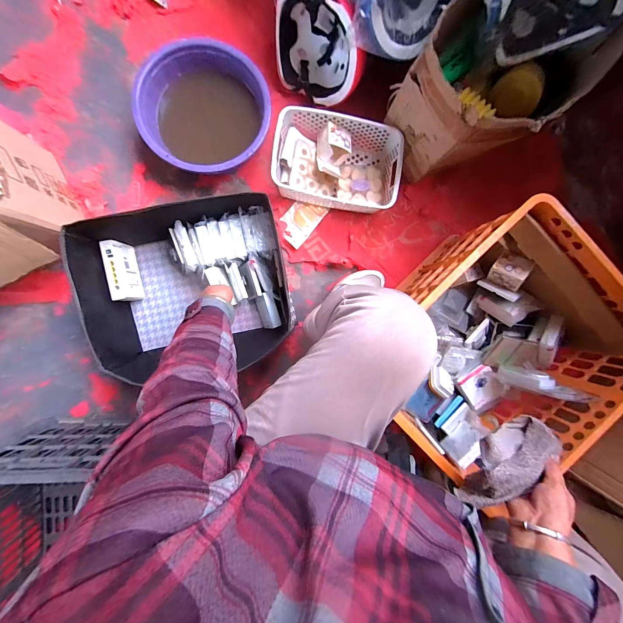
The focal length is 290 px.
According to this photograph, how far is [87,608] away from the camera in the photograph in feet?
0.348

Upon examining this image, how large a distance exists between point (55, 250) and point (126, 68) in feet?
1.743

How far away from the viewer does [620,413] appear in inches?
20.55

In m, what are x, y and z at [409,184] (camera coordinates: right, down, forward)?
(0.263, -0.343, 0.793)

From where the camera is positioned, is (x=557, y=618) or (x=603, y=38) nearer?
(x=557, y=618)

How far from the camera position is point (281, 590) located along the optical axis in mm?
162

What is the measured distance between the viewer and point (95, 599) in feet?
0.357

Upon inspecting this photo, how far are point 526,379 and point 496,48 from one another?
669 mm

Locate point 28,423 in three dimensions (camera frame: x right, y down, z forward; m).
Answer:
(-0.721, 0.285, 0.750)

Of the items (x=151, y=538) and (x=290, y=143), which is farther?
(x=290, y=143)

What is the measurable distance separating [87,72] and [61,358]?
28.67 inches

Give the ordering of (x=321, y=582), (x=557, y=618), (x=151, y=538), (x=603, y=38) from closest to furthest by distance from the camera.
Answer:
(x=151, y=538)
(x=321, y=582)
(x=557, y=618)
(x=603, y=38)

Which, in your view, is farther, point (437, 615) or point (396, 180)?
point (396, 180)

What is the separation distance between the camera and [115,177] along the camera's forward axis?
755mm

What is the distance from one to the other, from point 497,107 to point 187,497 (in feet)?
2.775

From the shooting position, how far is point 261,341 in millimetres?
738

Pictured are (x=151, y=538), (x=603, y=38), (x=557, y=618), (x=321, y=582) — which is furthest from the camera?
(x=603, y=38)

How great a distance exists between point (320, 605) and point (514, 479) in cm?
40.1

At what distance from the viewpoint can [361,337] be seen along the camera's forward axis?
1.017 ft

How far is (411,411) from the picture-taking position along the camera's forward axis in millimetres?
729

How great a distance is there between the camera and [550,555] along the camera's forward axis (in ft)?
1.151

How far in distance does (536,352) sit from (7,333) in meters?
1.292

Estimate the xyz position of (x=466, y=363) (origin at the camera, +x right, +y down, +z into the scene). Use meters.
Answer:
(0.383, 0.128, 0.728)
